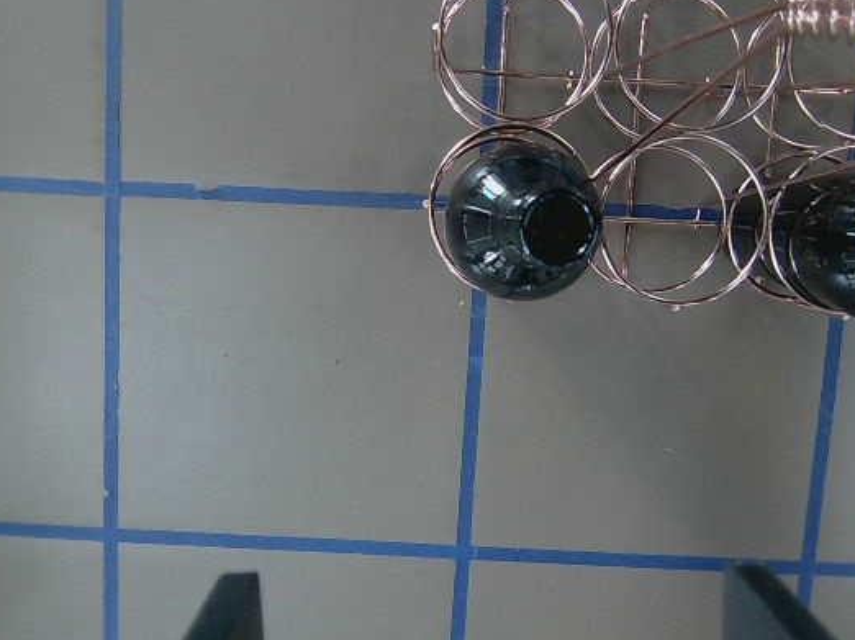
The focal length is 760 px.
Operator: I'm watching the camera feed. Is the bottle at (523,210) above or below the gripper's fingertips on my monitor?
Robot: The bottle at (523,210) appears above the gripper's fingertips in the image.
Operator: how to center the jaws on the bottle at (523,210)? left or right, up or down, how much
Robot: 18 mm right and 81 mm up, roughly.
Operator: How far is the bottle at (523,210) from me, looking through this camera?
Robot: About 247 mm.
